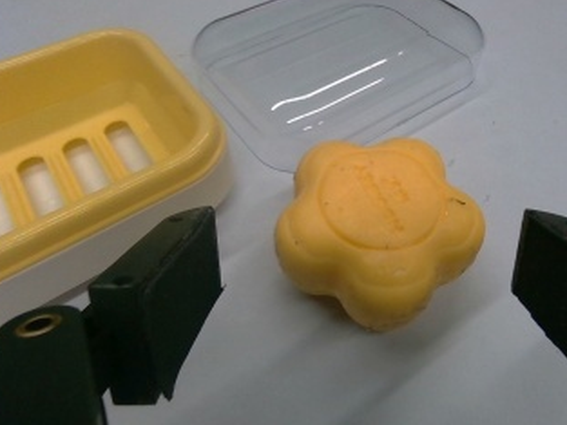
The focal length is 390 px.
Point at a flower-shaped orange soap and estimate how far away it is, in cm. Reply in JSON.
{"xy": [381, 228], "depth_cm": 11.1}
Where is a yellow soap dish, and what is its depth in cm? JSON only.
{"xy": [53, 172], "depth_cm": 15.4}
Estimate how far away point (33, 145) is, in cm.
16.1
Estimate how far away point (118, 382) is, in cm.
6.6
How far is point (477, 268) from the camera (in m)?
0.143
